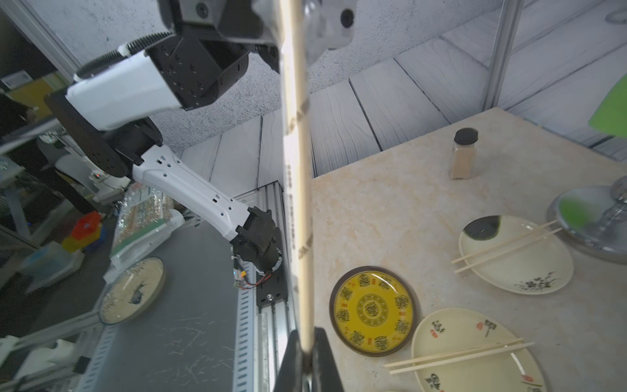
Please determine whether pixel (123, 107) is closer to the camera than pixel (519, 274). Yes
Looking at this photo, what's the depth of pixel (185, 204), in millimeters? 379 mm
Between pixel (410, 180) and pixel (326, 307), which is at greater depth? Pixel (410, 180)
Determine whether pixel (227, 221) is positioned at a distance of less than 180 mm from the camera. No
